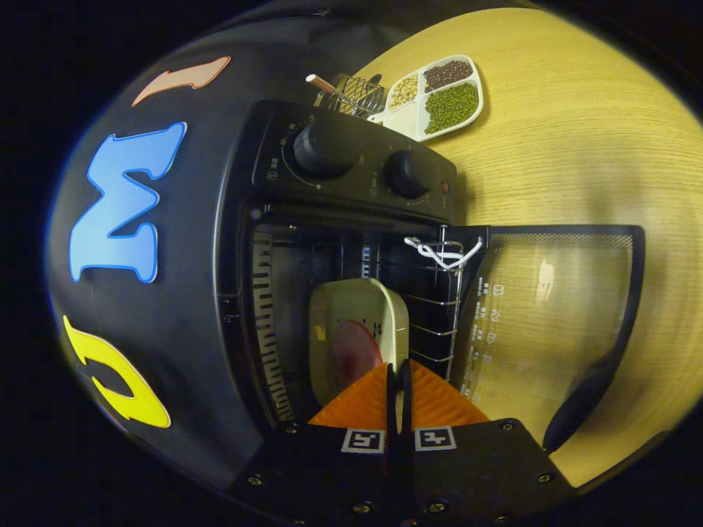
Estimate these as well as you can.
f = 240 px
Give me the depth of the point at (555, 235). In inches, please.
4.5

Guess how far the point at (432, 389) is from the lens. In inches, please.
3.9

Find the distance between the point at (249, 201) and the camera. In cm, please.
10.3

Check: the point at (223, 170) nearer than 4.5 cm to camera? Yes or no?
No.

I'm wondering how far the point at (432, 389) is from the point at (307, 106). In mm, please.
191

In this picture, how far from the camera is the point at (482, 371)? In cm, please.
16.4

